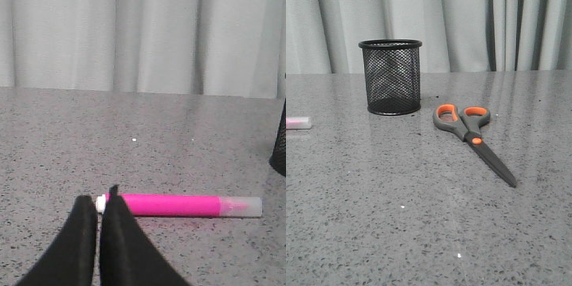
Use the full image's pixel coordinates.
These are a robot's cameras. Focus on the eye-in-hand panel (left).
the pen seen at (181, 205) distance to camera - 31.7 centimeters
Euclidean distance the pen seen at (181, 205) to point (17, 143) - 19.5 centimeters
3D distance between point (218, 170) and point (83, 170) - 13.5 centimeters
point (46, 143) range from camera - 42.0 centimeters
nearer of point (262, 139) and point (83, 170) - point (83, 170)
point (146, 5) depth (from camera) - 59.9 centimeters
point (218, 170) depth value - 40.8 centimeters
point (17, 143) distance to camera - 41.3 centimeters
